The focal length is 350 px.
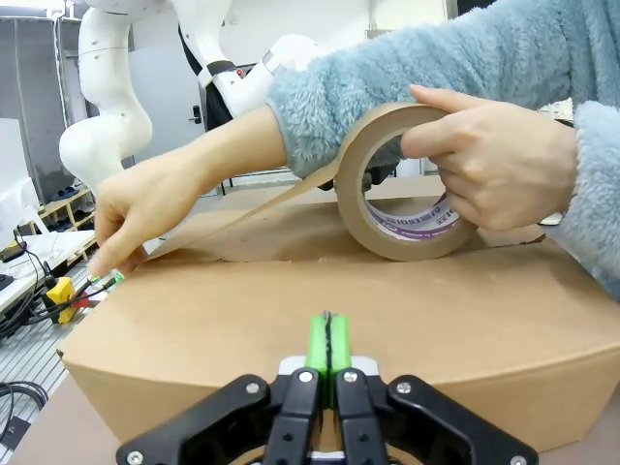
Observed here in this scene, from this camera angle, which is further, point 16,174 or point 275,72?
point 16,174

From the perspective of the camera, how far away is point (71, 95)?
8.866 ft

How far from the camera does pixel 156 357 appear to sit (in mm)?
167

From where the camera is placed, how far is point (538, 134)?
6.59 inches

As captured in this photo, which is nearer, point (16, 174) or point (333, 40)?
point (16, 174)

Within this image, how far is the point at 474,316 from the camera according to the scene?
17.1 cm

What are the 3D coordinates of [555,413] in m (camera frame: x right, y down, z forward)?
(0.141, 0.099, 0.145)

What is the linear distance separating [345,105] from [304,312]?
15.7 centimetres

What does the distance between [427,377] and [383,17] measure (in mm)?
4236

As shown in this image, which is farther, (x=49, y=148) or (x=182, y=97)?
(x=182, y=97)

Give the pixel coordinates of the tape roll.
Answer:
(403, 190)

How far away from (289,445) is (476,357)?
0.107 metres

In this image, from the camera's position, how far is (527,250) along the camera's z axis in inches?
8.95

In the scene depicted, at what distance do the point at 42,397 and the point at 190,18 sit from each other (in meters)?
0.659

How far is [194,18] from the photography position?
0.461 meters

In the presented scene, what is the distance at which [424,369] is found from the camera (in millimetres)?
143

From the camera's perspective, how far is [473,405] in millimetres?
140

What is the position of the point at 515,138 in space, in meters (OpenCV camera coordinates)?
(0.120, -0.060, 0.172)
